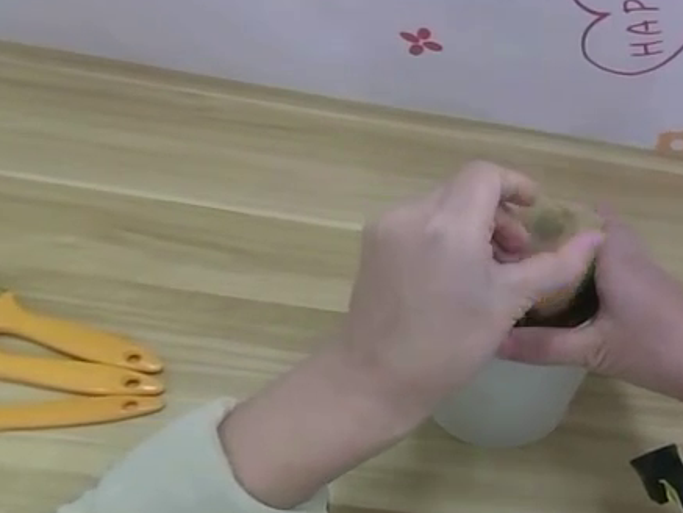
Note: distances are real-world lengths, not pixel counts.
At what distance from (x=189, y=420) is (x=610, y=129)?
0.48 metres

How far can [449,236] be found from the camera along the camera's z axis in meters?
0.26

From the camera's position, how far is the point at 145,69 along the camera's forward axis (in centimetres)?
67.7

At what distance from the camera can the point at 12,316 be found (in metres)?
0.53

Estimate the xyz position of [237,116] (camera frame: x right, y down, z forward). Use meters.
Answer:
(-0.083, -0.129, 0.647)

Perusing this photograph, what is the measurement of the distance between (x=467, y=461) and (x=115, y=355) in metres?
0.23

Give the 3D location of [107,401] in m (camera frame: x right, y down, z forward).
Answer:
(-0.131, 0.094, 0.488)

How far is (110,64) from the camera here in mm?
682

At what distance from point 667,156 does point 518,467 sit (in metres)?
0.36

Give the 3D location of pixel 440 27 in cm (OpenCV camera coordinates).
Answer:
(7.6, -20.2, 57.8)

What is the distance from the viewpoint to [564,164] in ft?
2.08

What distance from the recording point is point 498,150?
642mm

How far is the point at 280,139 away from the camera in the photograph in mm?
636

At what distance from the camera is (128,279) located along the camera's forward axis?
0.55 metres

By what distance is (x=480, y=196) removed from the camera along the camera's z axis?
27.0cm
